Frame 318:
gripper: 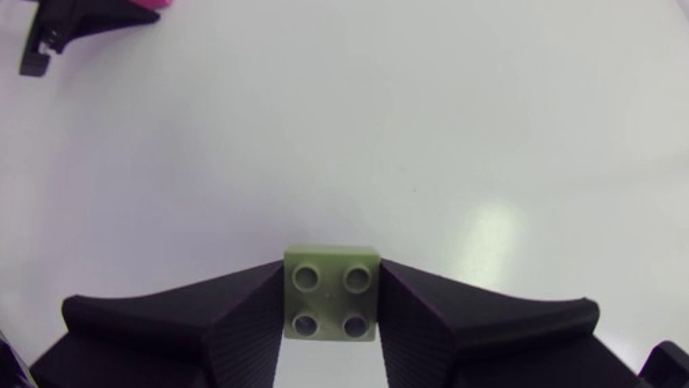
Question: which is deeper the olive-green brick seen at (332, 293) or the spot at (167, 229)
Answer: the spot at (167, 229)

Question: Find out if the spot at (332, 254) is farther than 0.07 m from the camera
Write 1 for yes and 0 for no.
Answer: 1

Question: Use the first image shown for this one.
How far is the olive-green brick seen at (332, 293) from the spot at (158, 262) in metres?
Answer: about 0.130 m

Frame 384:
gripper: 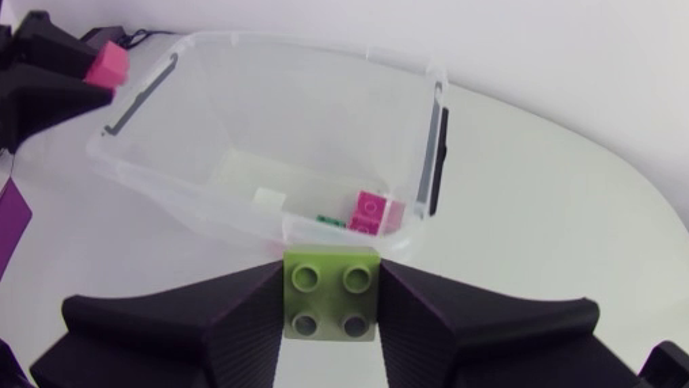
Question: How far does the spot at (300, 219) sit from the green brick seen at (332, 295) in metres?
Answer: about 0.066 m

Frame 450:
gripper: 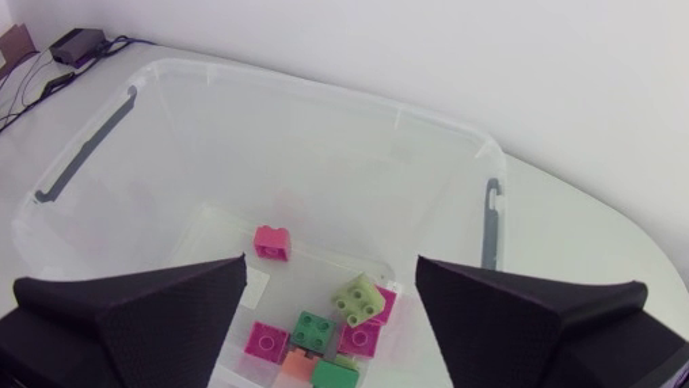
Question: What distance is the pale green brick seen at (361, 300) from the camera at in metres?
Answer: about 0.256 m

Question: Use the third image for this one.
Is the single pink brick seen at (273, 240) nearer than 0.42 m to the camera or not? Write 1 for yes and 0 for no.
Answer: 1

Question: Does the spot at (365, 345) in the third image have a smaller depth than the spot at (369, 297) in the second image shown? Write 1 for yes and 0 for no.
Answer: 0

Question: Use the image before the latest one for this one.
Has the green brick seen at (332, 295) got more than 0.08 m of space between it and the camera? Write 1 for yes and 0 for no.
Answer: 1

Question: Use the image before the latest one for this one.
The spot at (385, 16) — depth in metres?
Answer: about 0.451 m

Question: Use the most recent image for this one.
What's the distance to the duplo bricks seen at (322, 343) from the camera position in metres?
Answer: about 0.236 m

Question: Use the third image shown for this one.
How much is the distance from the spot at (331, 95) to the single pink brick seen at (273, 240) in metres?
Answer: about 0.152 m

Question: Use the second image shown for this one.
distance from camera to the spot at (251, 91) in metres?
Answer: about 0.326 m

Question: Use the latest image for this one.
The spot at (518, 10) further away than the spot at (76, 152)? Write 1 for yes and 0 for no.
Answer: 1

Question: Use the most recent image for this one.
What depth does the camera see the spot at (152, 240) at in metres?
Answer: about 0.263 m

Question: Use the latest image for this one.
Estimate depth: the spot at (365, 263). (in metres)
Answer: about 0.313 m

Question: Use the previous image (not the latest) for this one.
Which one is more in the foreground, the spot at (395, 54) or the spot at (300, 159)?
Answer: the spot at (395, 54)

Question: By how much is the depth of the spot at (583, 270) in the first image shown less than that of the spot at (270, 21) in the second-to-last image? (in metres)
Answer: 0.376 m

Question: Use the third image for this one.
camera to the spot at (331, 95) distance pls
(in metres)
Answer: about 0.193 m

